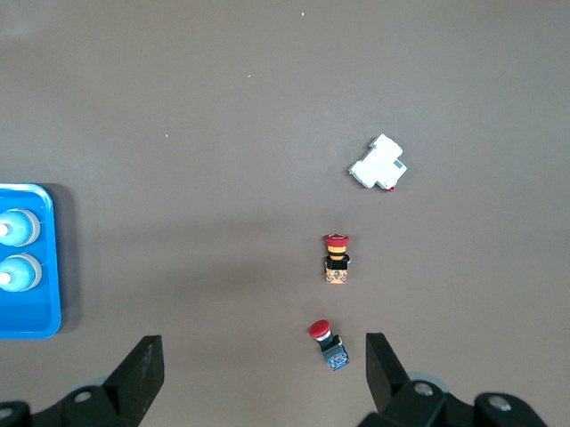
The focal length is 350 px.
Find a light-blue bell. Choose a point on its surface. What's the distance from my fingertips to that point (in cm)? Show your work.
Where the fingertips would meet: pixel (264, 340), depth: about 16.4 cm
Light-blue bell: pixel (19, 222), depth: about 54.7 cm
Ahead = object depth - fingertip depth = 54.7 - 16.4 = 38.3 cm
Right of the fingertips: about -41.9 cm
Down from the fingertips: about -4.7 cm
Straight-line distance = sqrt(ahead^2 + right^2 + down^2) = sqrt(38.3^2 + (-41.9)^2 + (-4.7)^2) = 57.0 cm
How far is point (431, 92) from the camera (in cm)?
54.9
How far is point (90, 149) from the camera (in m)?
0.572
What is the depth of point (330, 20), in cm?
54.1
